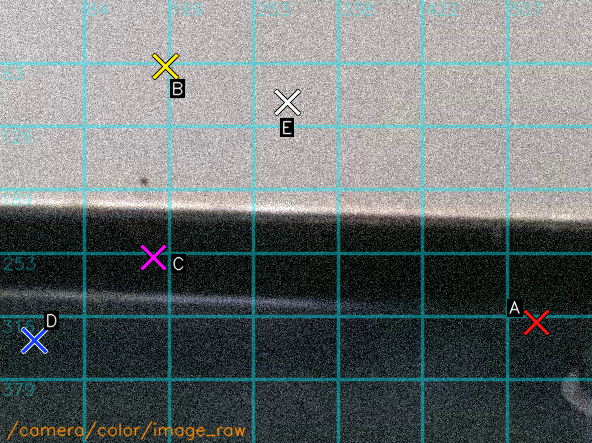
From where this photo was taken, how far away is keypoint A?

Roughly 48.2 cm.

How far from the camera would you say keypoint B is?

Looks like 47.8 cm.

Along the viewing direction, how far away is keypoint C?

It's 49.4 cm away.

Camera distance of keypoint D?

45.8 cm or so.

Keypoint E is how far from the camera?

That's 48.2 cm.

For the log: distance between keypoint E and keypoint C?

It comes to 10.3 cm.

